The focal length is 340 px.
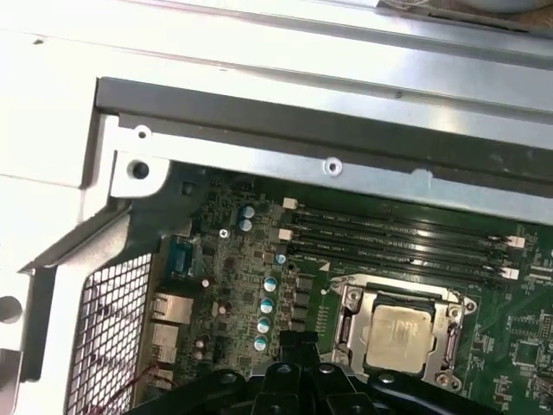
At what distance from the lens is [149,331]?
0.700 feet

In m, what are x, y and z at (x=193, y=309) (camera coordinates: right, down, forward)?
(-0.051, 0.062, 0.215)

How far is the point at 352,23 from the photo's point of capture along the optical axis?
0.25 m

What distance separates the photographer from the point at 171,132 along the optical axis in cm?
8.8

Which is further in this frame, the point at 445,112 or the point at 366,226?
the point at 445,112

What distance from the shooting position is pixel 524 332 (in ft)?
0.77

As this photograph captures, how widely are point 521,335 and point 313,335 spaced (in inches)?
7.16

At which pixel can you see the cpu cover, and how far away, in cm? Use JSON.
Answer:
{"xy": [349, 322], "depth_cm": 23.2}

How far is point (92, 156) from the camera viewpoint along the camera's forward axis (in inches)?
3.57

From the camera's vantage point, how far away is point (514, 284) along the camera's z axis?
0.766 ft

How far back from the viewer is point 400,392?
0.10 m

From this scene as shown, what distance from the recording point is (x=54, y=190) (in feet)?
0.30

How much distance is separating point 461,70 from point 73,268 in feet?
0.91

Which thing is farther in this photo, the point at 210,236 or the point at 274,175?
the point at 210,236

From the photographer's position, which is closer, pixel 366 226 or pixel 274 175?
pixel 274 175

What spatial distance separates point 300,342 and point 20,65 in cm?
13.1

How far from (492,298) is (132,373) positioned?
241mm

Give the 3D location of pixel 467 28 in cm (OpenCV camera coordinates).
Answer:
(14.3, -13.6, 25.1)
